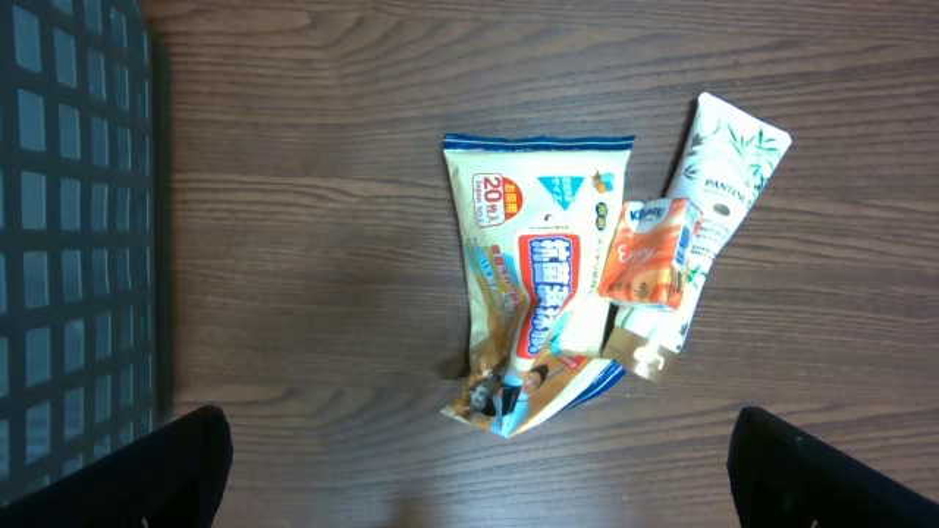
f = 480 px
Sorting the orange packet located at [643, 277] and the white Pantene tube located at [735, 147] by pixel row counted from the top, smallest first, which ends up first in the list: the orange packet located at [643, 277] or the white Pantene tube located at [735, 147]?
The white Pantene tube.
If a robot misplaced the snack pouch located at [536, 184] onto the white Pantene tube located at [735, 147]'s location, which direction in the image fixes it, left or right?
Left.
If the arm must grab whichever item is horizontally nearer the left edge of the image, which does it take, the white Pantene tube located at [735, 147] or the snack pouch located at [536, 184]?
The snack pouch.
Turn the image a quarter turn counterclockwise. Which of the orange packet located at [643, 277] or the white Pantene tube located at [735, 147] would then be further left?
The white Pantene tube.
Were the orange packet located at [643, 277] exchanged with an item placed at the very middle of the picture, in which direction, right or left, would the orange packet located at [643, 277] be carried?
Left.
